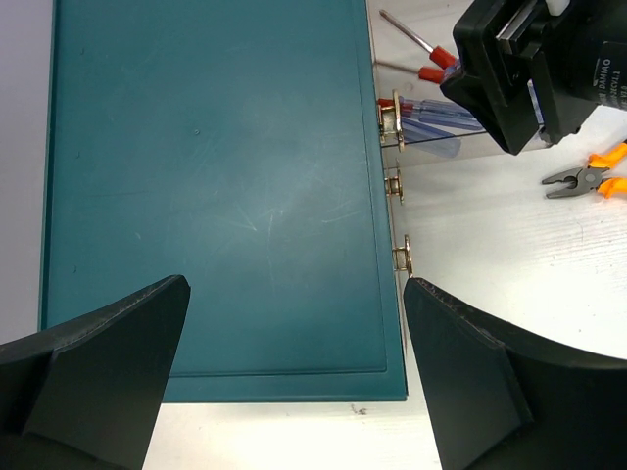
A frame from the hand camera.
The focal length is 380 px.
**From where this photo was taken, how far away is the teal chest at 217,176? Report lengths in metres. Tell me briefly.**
It's about 0.236 m away.

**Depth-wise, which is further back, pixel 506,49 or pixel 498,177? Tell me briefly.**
Pixel 498,177 is further away.

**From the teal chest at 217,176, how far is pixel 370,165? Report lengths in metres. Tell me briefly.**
Straight line: 0.094 m.

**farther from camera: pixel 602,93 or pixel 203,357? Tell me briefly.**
I'd go with pixel 203,357.

